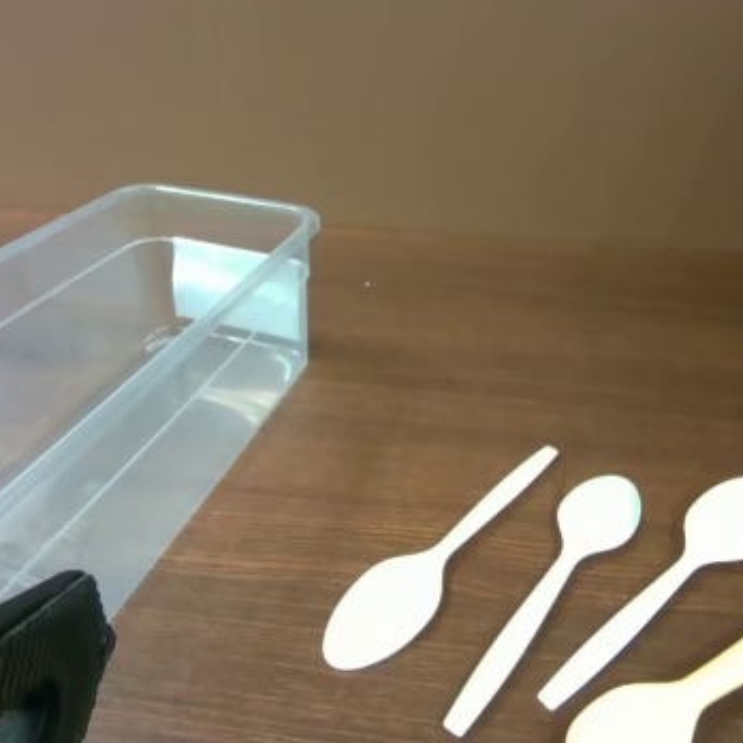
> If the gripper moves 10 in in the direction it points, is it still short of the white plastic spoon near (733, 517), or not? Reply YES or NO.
NO
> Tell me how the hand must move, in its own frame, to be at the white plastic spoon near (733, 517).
right 14.2 cm; down 14.1 cm; forward 20.4 cm
